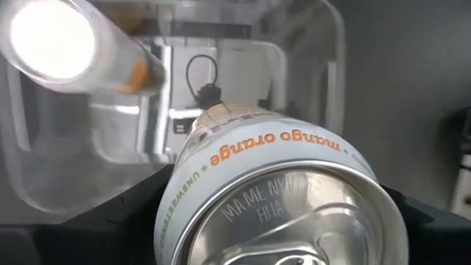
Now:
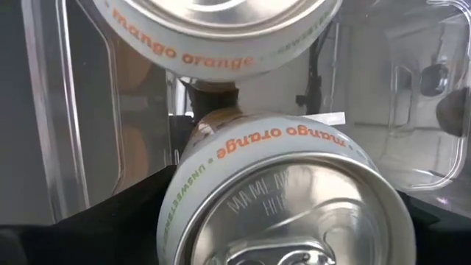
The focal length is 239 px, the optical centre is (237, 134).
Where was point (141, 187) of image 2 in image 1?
on the gripper
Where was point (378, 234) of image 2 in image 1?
on the gripper
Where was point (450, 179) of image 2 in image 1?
hidden
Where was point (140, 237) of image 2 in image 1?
on the gripper
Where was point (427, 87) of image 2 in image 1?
[255, 94]
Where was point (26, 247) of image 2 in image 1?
on the gripper
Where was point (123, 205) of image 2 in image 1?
on the gripper
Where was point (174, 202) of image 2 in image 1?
on the gripper
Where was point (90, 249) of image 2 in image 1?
on the gripper
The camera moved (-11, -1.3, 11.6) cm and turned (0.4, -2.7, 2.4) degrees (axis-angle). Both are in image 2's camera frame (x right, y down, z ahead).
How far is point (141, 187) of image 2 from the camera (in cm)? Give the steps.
Match in image 1: it moves with the camera, so can't triangulate
Depth ≈ 8.0 cm
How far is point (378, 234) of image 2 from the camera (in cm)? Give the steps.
Match in image 1: it moves with the camera, so can't triangulate
Depth ≈ 5.8 cm
